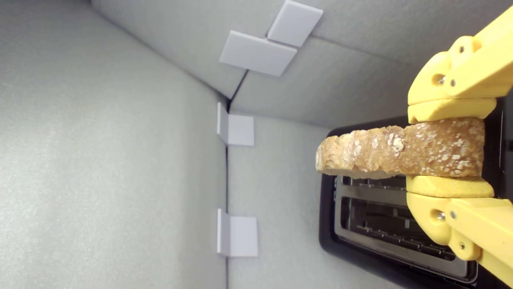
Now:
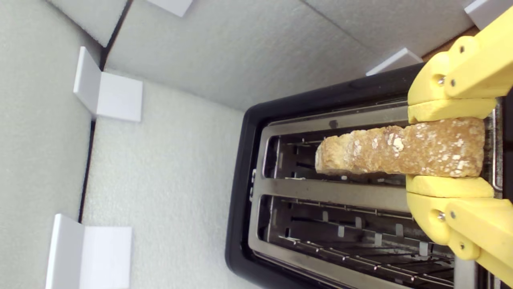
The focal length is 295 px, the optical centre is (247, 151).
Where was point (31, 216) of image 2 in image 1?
[205, 210]
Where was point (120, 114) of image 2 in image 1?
[241, 142]
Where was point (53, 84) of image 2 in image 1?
[206, 131]
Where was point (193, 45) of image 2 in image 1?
[287, 91]
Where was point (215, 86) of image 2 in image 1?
[305, 112]
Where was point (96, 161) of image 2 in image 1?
[231, 175]
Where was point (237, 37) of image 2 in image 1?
[318, 81]
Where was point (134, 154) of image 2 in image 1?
[252, 168]
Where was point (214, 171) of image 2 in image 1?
[308, 176]
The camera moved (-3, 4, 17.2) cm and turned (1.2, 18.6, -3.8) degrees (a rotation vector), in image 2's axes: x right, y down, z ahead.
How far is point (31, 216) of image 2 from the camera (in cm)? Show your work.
Match in image 1: (205, 210)
Lens distortion: small
With the camera's turn undone = (205, 210) rotated by (-1.2, -18.6, 3.8) degrees = (93, 217)
Parallax in x = 93 - 31 = 62 px
Pixels from centre = 93 - 247 = -154 px
Depth = (focal length · move right - pixels from centre · move ahead) / parallax = (295 · (-3) - (-154) · 17.2) / 62 = (-885 - (-2648.8)) / 62 = 1763.8 / 62 = 28.4 cm
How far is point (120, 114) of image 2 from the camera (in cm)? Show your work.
Match in image 1: (241, 142)
Lens distortion: small
With the camera's turn undone = (241, 142) rotated by (-1.2, -18.6, 3.8) degrees = (142, 144)
Parallax in y = 144 - 114 = 30 px
Pixels from centre = 144 - 151 = -7 px
Depth = (focal length · move down - pixels from centre · move ahead) / parallax = (295 · 4 - (-7) · 17.2) / 30 = (1180 - (-120.4)) / 30 = 1300.4 / 30 = 43.3 cm
